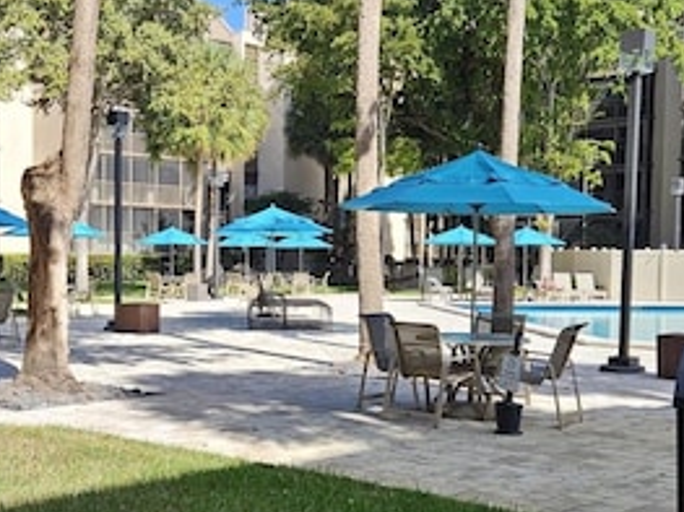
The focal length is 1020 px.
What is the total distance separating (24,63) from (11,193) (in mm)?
17107

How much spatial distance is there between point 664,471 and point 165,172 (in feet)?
151

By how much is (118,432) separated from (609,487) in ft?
14.1

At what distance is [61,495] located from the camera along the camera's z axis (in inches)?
258

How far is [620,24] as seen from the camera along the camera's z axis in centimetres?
2859

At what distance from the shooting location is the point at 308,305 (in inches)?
971

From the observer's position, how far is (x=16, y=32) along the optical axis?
98.7 feet

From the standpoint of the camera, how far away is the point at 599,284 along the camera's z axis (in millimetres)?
38122

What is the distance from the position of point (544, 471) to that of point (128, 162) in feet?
144

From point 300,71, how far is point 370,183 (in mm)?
19154

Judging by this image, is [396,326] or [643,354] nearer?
[396,326]

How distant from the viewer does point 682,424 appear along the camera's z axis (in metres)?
5.82

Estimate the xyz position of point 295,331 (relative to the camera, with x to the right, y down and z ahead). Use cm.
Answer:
(-98, 155, 2082)

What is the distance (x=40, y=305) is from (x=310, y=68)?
849 inches

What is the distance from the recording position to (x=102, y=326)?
2145cm

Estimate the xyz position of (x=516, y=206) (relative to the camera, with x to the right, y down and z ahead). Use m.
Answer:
(1.70, -0.48, 10.40)

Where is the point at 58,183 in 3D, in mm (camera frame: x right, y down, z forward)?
(-3082, -786, 10919)

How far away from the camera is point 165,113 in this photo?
3109 cm

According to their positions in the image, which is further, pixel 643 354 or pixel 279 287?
pixel 279 287

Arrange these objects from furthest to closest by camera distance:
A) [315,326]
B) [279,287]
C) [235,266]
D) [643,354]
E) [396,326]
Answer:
[235,266], [279,287], [315,326], [643,354], [396,326]

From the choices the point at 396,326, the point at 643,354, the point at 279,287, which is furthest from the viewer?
the point at 279,287

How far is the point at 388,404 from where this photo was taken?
1085 cm

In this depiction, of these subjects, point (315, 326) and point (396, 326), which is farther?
point (315, 326)
